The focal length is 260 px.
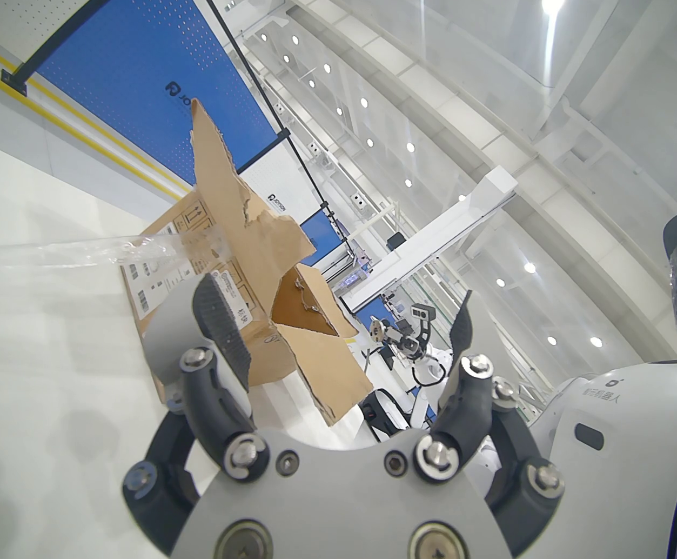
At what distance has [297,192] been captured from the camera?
10.649 ft

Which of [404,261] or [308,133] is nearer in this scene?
[404,261]

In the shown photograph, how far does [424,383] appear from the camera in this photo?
0.685 m

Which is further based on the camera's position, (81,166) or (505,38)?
(505,38)

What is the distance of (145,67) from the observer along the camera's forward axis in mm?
1535

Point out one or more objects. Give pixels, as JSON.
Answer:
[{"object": "clear plastic strip", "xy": [88, 253]}, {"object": "box", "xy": [234, 298]}]

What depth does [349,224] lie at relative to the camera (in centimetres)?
695.5

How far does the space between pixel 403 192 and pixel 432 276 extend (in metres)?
2.391

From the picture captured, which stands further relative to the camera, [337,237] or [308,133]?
[308,133]

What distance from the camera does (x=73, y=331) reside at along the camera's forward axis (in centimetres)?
25.2

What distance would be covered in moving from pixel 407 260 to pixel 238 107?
13.709 ft

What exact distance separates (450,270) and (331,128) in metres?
5.188

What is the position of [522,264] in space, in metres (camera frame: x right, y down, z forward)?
(3.990, -0.321, 5.434)

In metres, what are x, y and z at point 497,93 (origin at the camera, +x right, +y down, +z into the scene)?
(2.791, -3.269, 4.302)

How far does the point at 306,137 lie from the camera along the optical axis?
7288 millimetres

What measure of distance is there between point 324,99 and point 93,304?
8.735 metres

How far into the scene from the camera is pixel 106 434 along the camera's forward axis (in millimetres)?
219

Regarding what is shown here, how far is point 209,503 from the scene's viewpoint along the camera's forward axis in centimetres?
5.2
